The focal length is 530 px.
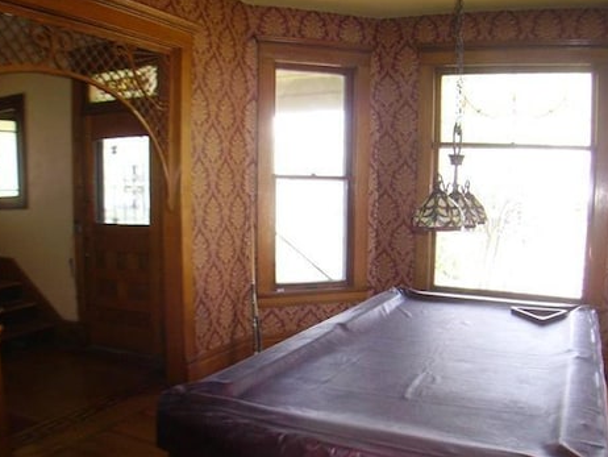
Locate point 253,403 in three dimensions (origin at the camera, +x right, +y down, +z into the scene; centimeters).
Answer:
(-15, 52, 159)

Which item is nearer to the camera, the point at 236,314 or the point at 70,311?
the point at 236,314

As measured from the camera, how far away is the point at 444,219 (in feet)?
7.79

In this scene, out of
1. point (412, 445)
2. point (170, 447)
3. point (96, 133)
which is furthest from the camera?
point (96, 133)

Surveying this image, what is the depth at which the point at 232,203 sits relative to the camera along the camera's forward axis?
423cm

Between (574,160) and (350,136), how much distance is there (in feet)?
5.95

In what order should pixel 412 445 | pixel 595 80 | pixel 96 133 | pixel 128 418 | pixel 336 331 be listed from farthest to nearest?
pixel 96 133
pixel 595 80
pixel 128 418
pixel 336 331
pixel 412 445

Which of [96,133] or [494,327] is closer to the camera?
[494,327]

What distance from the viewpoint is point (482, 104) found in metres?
4.34

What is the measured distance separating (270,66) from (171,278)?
1.88 meters

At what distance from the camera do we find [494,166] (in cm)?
434

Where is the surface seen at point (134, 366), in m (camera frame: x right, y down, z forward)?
(-1.39, 1.14, 4.44)

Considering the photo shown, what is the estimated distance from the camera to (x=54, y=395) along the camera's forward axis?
3.82m

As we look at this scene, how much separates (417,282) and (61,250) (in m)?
3.34

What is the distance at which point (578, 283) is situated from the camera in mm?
4148

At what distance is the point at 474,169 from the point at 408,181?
21.7 inches

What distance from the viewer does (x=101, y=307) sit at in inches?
191

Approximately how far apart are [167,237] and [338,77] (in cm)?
200

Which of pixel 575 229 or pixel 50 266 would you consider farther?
pixel 50 266

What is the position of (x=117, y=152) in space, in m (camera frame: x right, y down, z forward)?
(-1.60, -0.65, 4.74)

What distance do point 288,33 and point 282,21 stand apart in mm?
104

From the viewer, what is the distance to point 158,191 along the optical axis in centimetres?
442

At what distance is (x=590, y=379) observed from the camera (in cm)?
176
